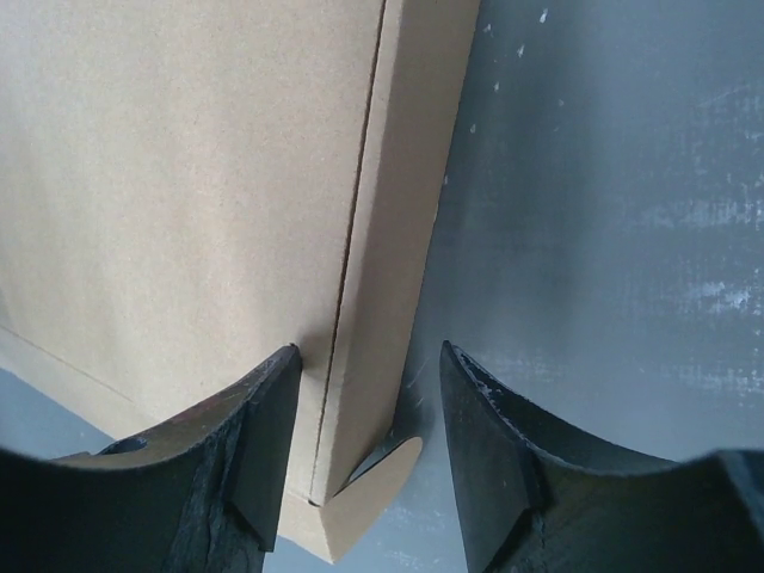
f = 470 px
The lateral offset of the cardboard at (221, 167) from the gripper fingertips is 4.8 centimetres to the left.
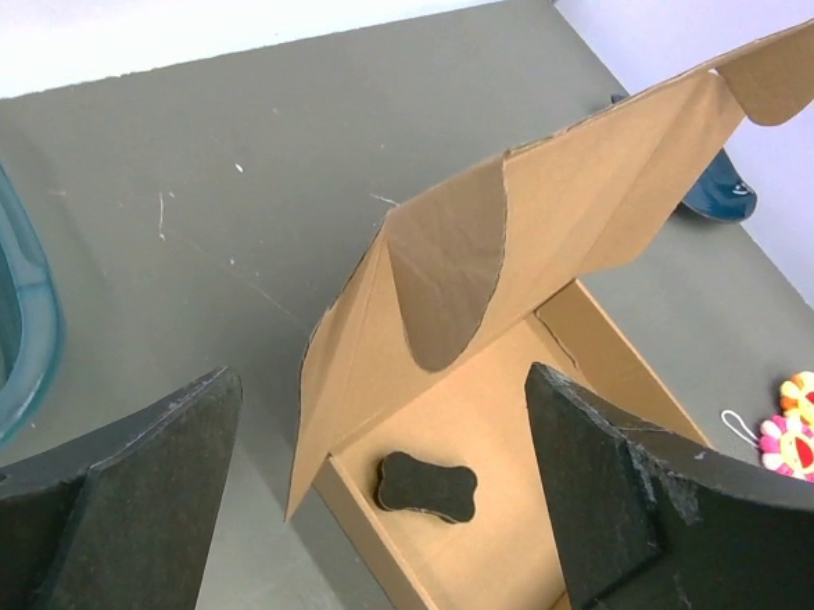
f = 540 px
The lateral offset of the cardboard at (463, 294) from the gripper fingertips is 2.2 centimetres to the right.
